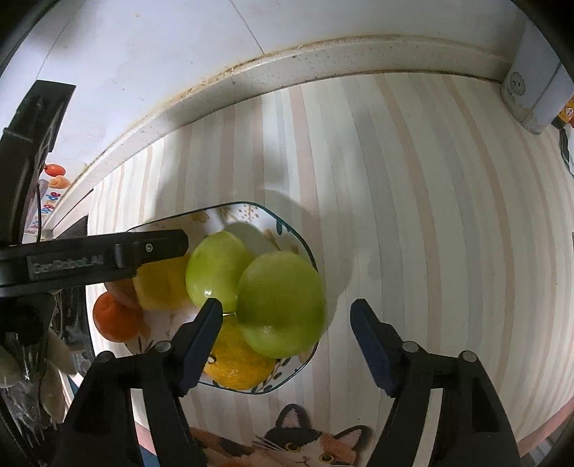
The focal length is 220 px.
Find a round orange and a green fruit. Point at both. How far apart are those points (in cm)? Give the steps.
Round orange: at (116, 322), depth: about 18.2 cm
Green fruit: at (282, 317), depth: about 10.9 cm
Gap across the image: about 19.2 cm
Depth gap = 18.2 - 10.9 = 7.3 cm
Distance = sqrt(gap across the image^2 + depth gap^2) = sqrt(19.2^2 + 7.3^2) = 20.5 cm
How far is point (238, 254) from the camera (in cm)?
14.9
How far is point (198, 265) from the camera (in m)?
0.15
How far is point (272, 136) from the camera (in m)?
0.20
